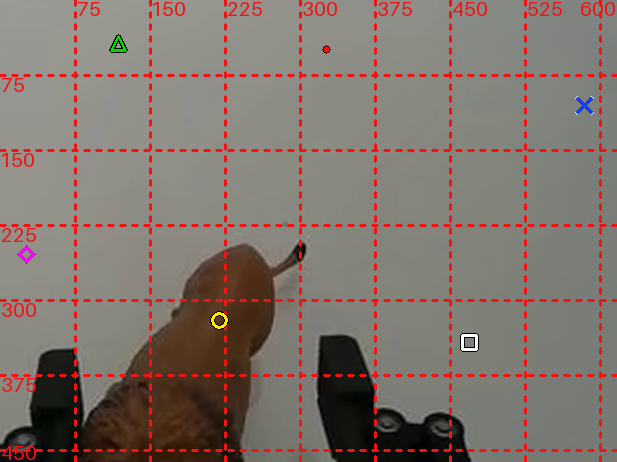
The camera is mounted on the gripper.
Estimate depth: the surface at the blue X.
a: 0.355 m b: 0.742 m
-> a
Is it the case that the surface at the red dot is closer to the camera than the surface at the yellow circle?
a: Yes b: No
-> b
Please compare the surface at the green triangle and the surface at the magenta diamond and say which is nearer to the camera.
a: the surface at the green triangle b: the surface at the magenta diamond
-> b
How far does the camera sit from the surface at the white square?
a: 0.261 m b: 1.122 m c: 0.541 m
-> a
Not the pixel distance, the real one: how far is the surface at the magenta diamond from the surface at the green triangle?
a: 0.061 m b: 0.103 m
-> b
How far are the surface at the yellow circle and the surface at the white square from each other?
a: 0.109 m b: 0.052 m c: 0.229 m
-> a
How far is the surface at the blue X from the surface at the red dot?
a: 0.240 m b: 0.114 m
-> b
